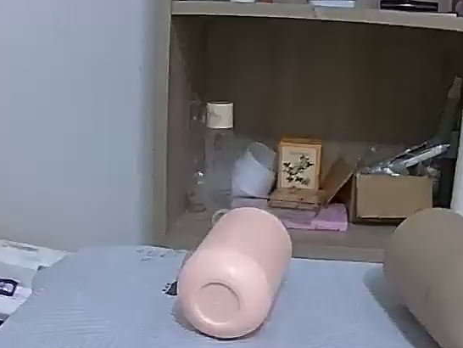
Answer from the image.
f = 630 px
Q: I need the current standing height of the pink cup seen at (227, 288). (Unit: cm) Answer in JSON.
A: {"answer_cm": 5.9}
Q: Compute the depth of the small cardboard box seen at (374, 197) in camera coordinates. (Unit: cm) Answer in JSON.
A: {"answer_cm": 91.5}
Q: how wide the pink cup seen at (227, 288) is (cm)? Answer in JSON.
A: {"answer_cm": 5.6}
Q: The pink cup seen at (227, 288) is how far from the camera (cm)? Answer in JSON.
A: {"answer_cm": 37.2}
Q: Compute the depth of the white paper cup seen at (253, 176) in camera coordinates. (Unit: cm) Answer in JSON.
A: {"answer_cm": 98.9}
